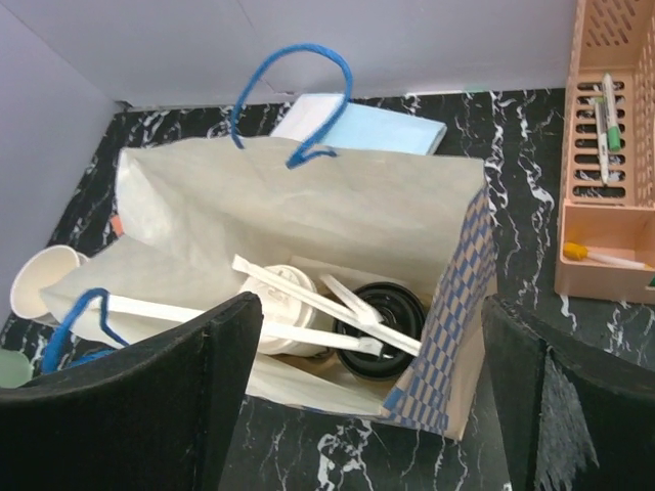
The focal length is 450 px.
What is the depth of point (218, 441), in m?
0.115
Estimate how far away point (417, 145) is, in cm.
60.4
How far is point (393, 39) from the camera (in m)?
0.609
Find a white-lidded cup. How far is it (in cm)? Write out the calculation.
Pixel: (57, 260)
Edges: (27, 318), (62, 245)
Apparent span = sqrt((62 - 27)^2 + (318 - 245)^2) = 81 px
Actual span: about 8.7 cm
Depth = focal length * actual span / apparent span = 450 * 8.7 / 81 = 48.3 cm
